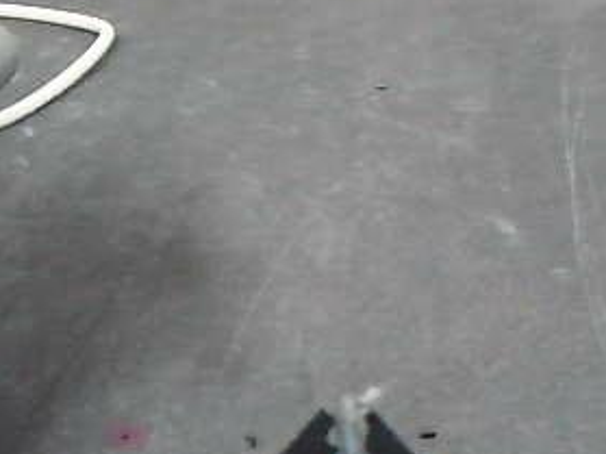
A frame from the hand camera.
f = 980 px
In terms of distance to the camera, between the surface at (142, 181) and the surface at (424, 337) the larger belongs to the surface at (142, 181).
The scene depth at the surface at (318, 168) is 43.0 cm.
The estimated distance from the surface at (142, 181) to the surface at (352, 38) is 18.7 cm.
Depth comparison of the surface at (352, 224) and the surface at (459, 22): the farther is the surface at (459, 22).
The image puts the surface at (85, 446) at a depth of 29.1 cm.
